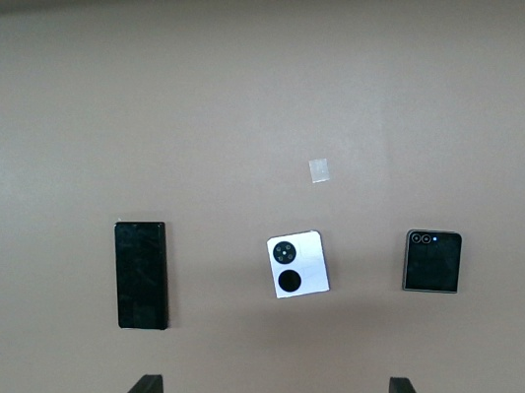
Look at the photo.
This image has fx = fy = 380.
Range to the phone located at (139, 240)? 21.5 in
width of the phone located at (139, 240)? 3.0 in
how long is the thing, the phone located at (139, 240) 6.2 in
